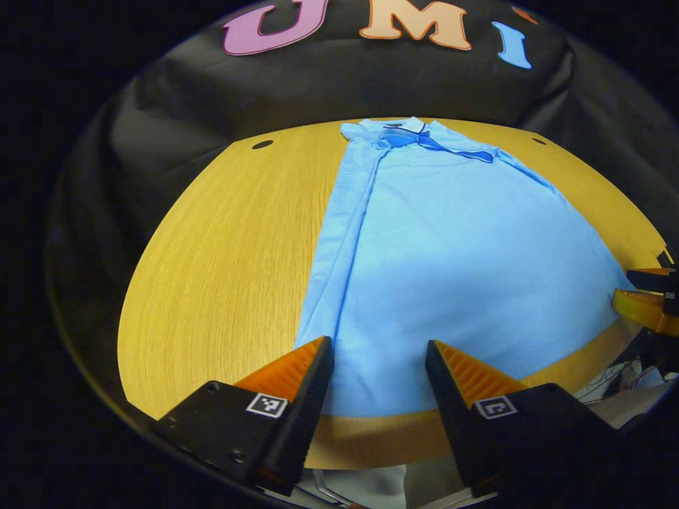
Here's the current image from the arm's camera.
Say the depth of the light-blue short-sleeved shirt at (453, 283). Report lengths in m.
0.161 m

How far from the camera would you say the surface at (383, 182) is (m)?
0.267 m

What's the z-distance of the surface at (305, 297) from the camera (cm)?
17.4 cm

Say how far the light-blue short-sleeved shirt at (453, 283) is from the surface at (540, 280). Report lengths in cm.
9.1 cm

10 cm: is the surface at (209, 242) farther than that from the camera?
yes

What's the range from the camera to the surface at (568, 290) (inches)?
5.0 in

